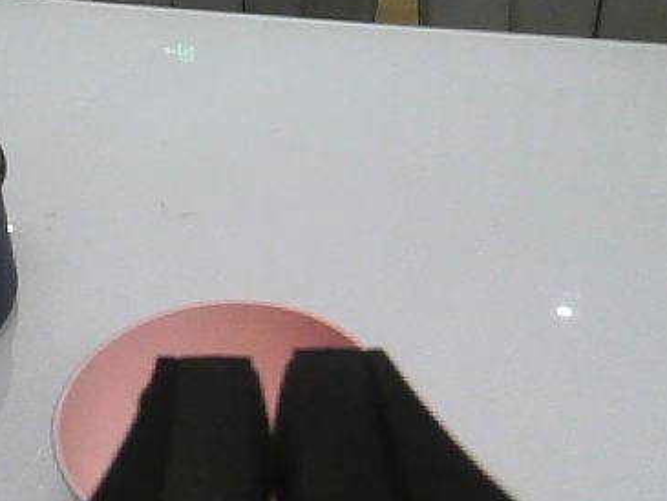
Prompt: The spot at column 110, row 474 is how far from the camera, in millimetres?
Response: About 88 millimetres from the camera.

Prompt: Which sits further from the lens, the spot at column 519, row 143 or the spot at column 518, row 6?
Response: My answer is the spot at column 518, row 6.

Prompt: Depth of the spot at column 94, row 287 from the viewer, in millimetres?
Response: Close to 521 millimetres.

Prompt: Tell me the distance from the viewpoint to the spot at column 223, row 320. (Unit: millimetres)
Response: The camera is 415 millimetres from the spot at column 223, row 320.

